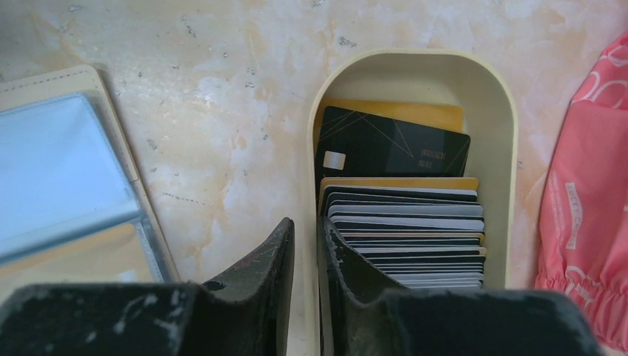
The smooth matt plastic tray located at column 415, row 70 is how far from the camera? 17.4 cm
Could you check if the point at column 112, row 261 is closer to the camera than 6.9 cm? no
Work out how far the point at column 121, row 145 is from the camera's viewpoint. 15.7 cm
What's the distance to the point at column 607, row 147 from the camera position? 17.5 cm
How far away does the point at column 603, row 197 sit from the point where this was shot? 17.4 cm
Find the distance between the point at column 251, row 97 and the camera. 16.9 cm
